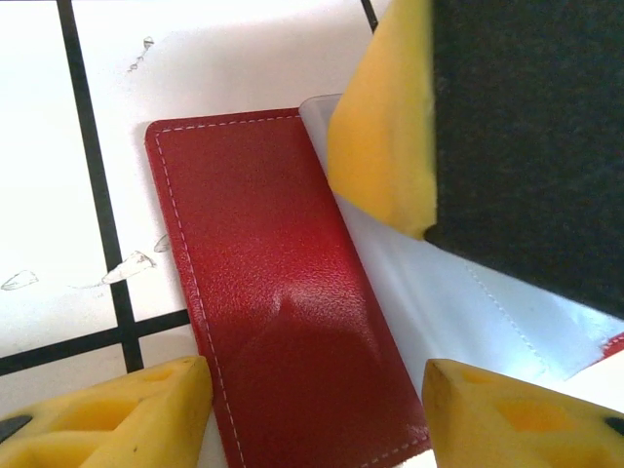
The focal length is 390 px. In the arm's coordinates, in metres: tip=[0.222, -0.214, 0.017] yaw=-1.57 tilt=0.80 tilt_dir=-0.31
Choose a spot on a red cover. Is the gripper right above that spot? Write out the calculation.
Red cover: at (315, 392)
Going straight down, the gripper lands at: (308, 375)
Error right in the image ≈ 0.002 m
Error up in the image ≈ -0.004 m
Image right, in the arm's axes = (cos(yaw), sin(yaw)) = (cos(-1.57), sin(-1.57)) = (0.001, -1.000)
Image up, in the arm's axes = (-sin(yaw), cos(yaw)) = (1.000, 0.001)
Move = error right × image right + error up × image up = 0.002 × (0.001, -1.000) + (-0.004) × (1.000, 0.001) = (-0.004, -0.002) m
Goal = tip + move = (0.222, -0.214) + (-0.004, -0.002) = (0.218, -0.216) m
Length of the move = √((-0.004)² + (-0.002)²) = 0.004 m
Lined up (within 0.02 m)? 0.004 < 0.02, so yes
